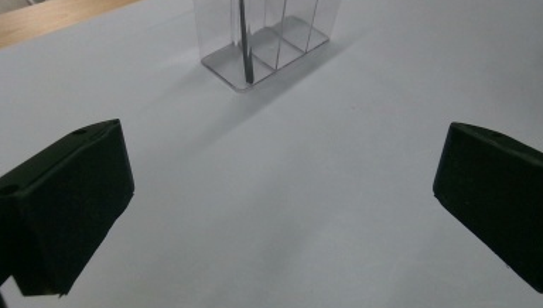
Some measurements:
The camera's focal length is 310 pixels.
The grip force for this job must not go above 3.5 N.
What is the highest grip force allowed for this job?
The highest grip force allowed is 3.5 N.
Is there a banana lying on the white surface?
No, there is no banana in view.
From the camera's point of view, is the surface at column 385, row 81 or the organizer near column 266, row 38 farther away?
It's the surface at column 385, row 81.
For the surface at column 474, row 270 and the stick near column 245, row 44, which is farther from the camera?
The stick near column 245, row 44 is farther.
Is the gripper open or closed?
It is open.
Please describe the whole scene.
A clear plastic holder with dividers stands on a white surface near the top of the photo, with a thin dark stick-like object in it. Two dark gripper fingers reach in from the left and right sides. A strip of light wood shows in the top left corner.
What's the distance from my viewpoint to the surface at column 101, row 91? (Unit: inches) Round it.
10 in or so.
